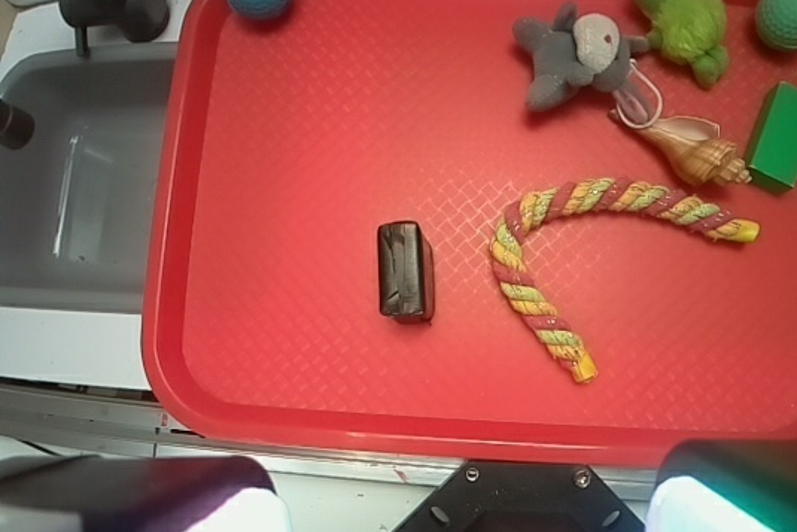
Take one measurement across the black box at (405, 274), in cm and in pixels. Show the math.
Actual size ≈ 5.2 cm
Endpoints: (404, 221), (407, 322)
Apparent size = √((407 − 404)² + (322 − 221)²) = 101 px
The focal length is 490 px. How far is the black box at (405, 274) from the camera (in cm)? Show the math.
Depth = focal length × actual size ÷ apparent size = 490 × 5.2 ÷ 101 = 25.2 cm
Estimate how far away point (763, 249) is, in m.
0.29
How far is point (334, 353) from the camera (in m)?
0.29
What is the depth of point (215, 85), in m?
0.31
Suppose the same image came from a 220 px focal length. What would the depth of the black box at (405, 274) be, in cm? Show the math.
Depth = focal length × actual size ÷ apparent size = 220 × 5.2 ÷ 101 = 11.3 cm
